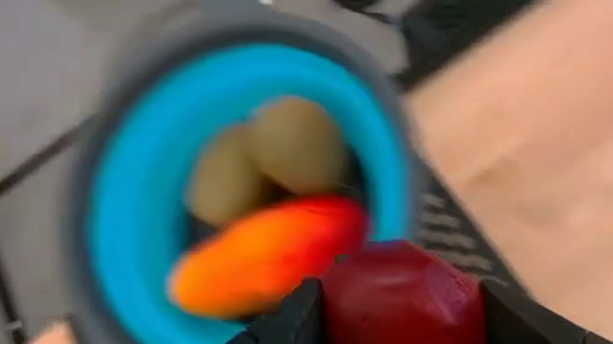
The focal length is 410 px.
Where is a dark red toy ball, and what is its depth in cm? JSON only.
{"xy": [402, 335], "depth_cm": 8.6}
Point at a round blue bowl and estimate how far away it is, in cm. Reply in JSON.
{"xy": [129, 208], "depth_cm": 25.0}
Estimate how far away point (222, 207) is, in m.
0.237
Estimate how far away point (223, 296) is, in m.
0.218
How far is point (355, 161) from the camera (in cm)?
24.2
